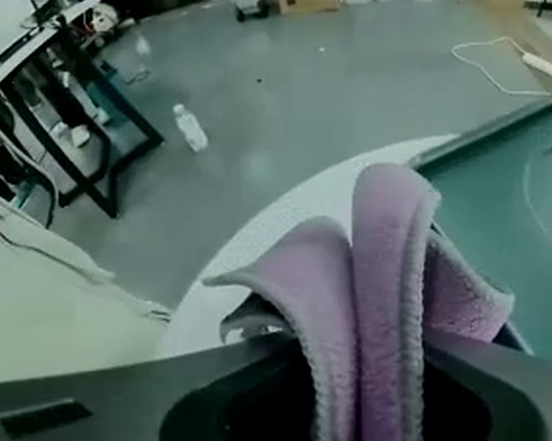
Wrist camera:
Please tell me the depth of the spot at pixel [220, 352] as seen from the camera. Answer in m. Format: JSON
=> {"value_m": 0.09}
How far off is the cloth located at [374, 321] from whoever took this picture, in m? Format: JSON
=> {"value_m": 0.08}
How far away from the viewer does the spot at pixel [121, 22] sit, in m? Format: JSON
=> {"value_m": 3.16}
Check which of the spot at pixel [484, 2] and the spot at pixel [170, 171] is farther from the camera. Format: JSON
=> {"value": "spot at pixel [484, 2]"}
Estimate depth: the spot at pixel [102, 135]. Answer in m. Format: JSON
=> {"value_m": 1.63}
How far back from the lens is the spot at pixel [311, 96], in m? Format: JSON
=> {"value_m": 1.38}
